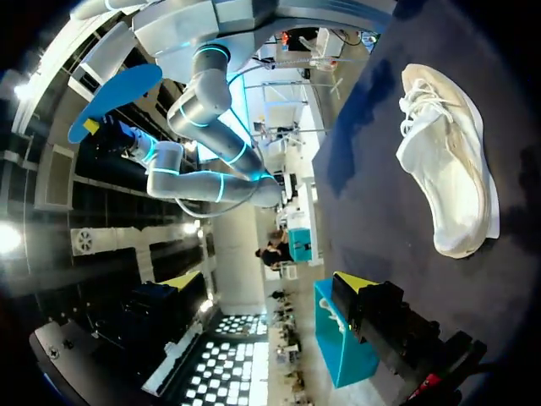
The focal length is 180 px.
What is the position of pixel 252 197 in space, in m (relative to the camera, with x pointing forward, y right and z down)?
(0.645, -0.060, -0.035)

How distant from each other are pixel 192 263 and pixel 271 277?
3.35 metres

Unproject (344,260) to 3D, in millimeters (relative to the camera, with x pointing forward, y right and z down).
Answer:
(682, 317, 222)

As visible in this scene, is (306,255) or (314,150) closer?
(306,255)

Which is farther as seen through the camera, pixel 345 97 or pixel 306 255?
pixel 345 97

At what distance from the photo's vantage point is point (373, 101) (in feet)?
1.12

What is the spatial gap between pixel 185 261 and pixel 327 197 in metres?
6.94

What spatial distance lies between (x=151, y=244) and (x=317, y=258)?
5.29 m

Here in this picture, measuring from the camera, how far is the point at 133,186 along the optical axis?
404.0 centimetres

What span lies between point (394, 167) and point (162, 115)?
6654 mm

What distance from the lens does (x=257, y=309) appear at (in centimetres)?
688.4

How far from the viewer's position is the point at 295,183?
4.93 meters

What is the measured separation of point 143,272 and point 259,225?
14.651ft

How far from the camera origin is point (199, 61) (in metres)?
0.38

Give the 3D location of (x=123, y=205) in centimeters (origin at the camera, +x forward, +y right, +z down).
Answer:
(371.1, -397.1, -5.5)

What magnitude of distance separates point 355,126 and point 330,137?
0.24m

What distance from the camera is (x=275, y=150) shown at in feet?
12.96

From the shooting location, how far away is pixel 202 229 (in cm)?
707.8

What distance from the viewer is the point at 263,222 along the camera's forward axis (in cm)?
669.9

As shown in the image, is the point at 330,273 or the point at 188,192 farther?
the point at 330,273

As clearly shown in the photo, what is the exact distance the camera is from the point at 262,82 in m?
2.73

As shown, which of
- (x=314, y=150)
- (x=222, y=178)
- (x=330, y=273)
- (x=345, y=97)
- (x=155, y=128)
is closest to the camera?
(x=222, y=178)

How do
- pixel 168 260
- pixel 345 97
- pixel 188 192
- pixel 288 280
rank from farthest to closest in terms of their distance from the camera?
pixel 288 280 > pixel 168 260 > pixel 345 97 > pixel 188 192
